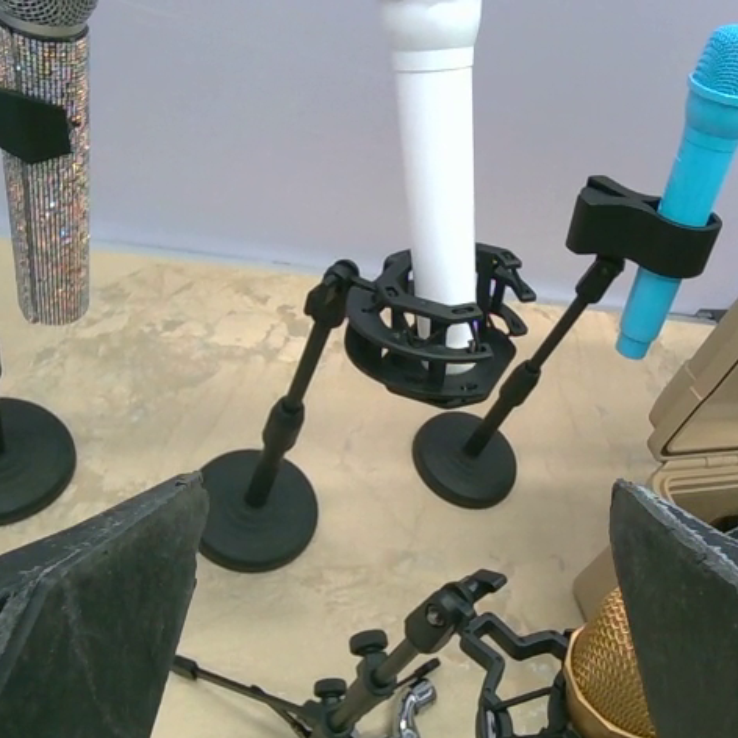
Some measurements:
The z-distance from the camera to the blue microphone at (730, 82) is 38.3 centimeters.
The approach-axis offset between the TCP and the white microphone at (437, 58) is 21.1 centimeters.
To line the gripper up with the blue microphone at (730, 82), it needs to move 17.3 centimeters right.
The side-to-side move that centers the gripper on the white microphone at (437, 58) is 0.5 centimeters right.
